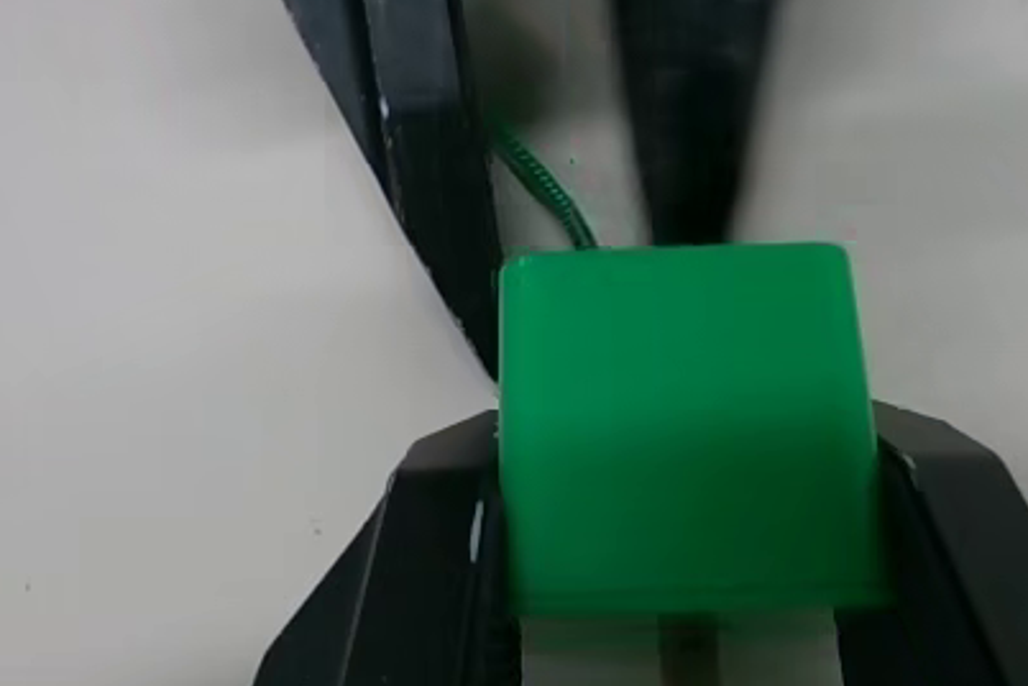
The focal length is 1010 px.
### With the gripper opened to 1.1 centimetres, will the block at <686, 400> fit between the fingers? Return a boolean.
false

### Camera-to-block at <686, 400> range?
7.6 centimetres

